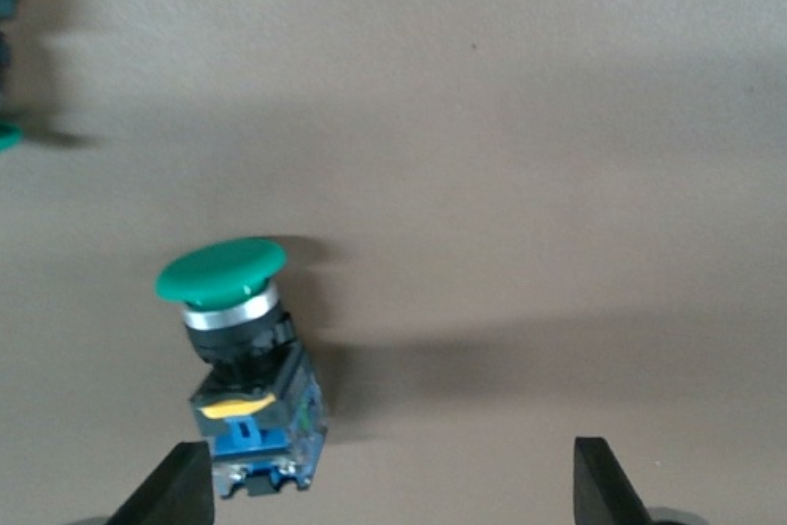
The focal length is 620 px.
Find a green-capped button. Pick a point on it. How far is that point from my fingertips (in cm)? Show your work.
Where the fingertips would meet: pixel (396, 453), depth: about 16.4 cm
Green-capped button: pixel (219, 276), depth: about 18.0 cm
Ahead = object depth - fingertip depth = 18.0 - 16.4 = 1.6 cm
Right of the fingertips: about -5.3 cm
Down from the fingertips: about -4.6 cm
Total distance = sqrt(ahead^2 + right^2 + down^2) = sqrt(1.6^2 + (-5.3)^2 + (-4.6)^2) = 7.2 cm
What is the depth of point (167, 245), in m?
0.207
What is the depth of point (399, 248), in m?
0.205
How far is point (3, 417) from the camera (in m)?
0.227
